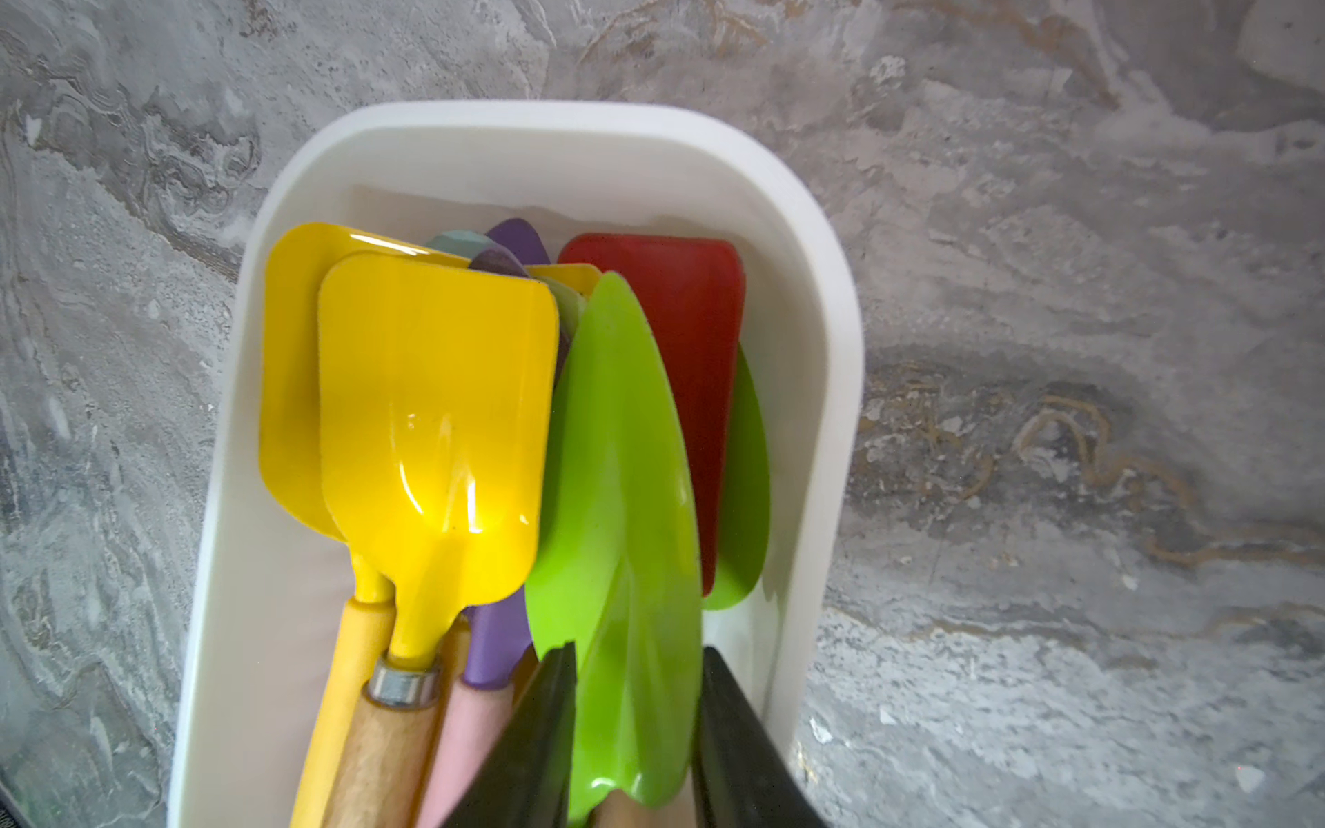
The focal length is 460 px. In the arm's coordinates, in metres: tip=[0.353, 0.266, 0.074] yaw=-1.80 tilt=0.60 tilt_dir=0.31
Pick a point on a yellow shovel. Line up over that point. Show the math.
Yellow shovel: at (435, 340)
Going straight down, the gripper lands at: (638, 672)
Error right in the image ≈ -0.044 m
Error up in the image ≈ 0.065 m
Image right, in the arm's axes = (cos(yaw), sin(yaw)) = (cos(-1.80), sin(-1.80)) = (-0.227, -0.974)
Image up, in the arm's axes = (-sin(yaw), cos(yaw)) = (0.974, -0.227)
Move = error right × image right + error up × image up = -0.044 × (-0.227, -0.974) + 0.065 × (0.974, -0.227) = (0.073, 0.028) m
New position = tip + move = (0.353, 0.266) + (0.073, 0.028) = (0.426, 0.294) m
Length of the move = √(0.073² + 0.028²) = 0.078 m
Lined up before the move (within 0.02 m)? 0.078 ≥ 0.02, so no
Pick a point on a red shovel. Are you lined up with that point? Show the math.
Red shovel: at (683, 274)
Going straight down, the gripper lands at: (638, 672)
Error right in the image ≈ 0.003 m
Error up in the image ≈ 0.084 m
Image right, in the arm's axes = (cos(yaw), sin(yaw)) = (cos(-1.80), sin(-1.80)) = (-0.227, -0.974)
Image up, in the arm's axes = (-sin(yaw), cos(yaw)) = (0.974, -0.227)
Move = error right × image right + error up × image up = 0.003 × (-0.227, -0.974) + 0.084 × (0.974, -0.227) = (0.081, -0.022) m
New position = tip + move = (0.353, 0.266) + (0.081, -0.022) = (0.434, 0.244) m
Length of the move = √(0.081² + (-0.022)²) = 0.084 m
Lined up (within 0.02 m)? 0.084 ≥ 0.02, so no
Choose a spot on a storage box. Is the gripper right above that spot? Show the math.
Storage box: at (411, 170)
Going straight down, the gripper lands at: (638, 672)
Error right in the image ≈ -0.071 m
Error up in the image ≈ 0.115 m
Image right, in the arm's axes = (cos(yaw), sin(yaw)) = (cos(-1.80), sin(-1.80)) = (-0.227, -0.974)
Image up, in the arm's axes = (-sin(yaw), cos(yaw)) = (0.974, -0.227)
Move = error right × image right + error up × image up = -0.071 × (-0.227, -0.974) + 0.115 × (0.974, -0.227) = (0.128, 0.043) m
New position = tip + move = (0.353, 0.266) + (0.128, 0.043) = (0.481, 0.309) m
Length of the move = √(0.128² + 0.043²) = 0.135 m
Lined up (within 0.02 m)? 0.135 ≥ 0.02, so no
